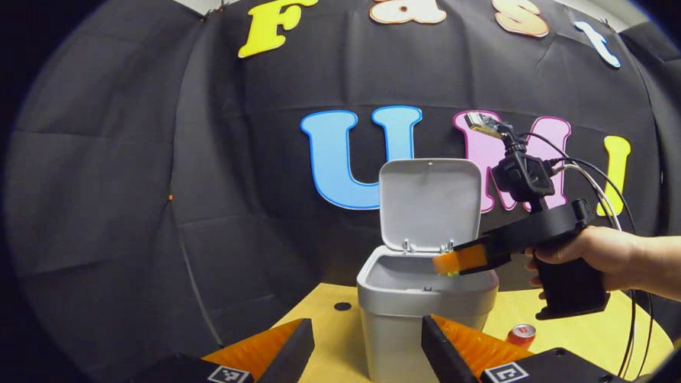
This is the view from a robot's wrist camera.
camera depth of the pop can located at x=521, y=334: 11.9 inches
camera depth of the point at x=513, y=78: 18.6 inches
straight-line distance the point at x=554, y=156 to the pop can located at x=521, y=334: 20.9 inches
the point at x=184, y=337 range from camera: 23.3 inches
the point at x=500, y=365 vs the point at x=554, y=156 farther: The point at x=554, y=156
